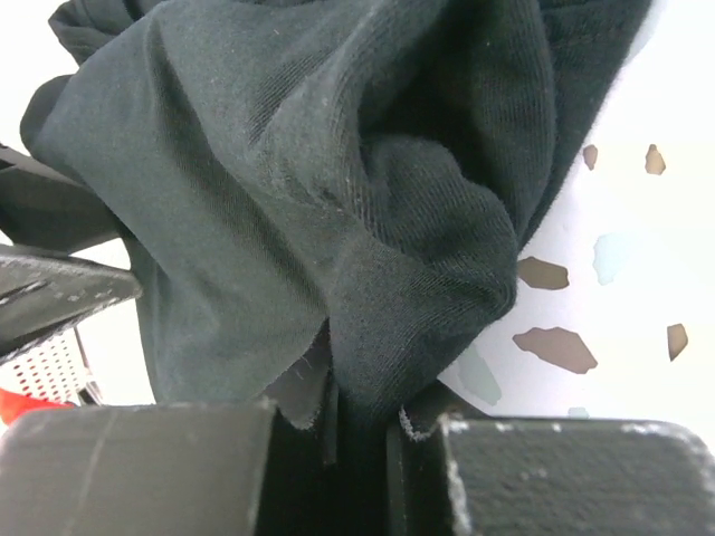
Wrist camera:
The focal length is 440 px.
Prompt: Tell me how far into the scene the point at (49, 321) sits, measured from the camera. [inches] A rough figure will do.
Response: Around 7 in

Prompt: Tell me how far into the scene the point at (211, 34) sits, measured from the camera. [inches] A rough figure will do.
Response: Around 5 in

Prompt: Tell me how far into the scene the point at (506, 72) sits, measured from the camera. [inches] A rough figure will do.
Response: Around 4 in

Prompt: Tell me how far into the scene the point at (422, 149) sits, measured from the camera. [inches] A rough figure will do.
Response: Around 4 in

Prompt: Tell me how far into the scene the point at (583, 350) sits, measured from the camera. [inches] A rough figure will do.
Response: Around 4 in

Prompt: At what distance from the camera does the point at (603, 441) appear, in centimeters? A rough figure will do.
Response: Around 3 cm

